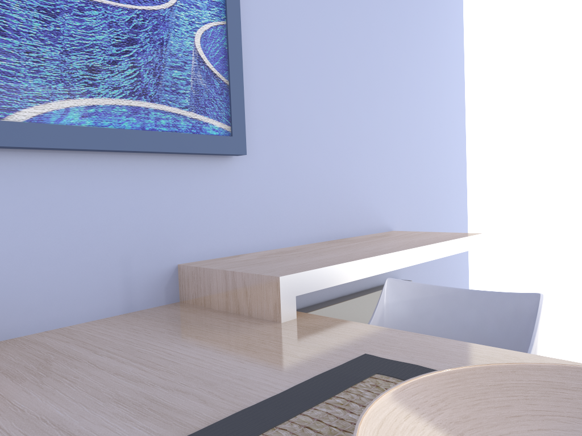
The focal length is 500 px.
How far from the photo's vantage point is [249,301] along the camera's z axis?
1397 mm

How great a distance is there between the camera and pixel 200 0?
5.25 ft

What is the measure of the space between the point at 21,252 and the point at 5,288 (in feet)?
0.31

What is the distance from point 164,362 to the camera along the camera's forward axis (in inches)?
41.0

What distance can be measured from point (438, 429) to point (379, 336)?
1.84 ft

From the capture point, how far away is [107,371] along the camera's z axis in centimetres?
100

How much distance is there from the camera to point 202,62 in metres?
1.61

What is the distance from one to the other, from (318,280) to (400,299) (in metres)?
0.26

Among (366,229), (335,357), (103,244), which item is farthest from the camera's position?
(366,229)

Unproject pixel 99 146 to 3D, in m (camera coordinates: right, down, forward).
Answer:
(-0.52, -0.19, 1.36)

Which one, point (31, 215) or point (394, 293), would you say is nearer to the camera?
point (31, 215)

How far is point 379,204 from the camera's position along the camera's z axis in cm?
247

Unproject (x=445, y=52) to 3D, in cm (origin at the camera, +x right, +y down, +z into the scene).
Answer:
(91, -98, 297)

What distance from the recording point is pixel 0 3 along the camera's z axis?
46.6 inches

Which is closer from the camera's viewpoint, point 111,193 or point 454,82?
point 111,193

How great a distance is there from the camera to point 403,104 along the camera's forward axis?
263 cm

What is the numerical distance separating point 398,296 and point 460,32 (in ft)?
7.41

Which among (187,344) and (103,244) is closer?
(187,344)

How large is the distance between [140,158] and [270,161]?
0.55m

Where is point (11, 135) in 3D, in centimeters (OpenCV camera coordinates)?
(-67, -20, 120)

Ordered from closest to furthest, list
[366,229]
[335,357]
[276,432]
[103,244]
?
[276,432] < [335,357] < [103,244] < [366,229]

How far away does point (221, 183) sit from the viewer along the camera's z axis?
1755 millimetres

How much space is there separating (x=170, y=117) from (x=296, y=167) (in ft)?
2.14
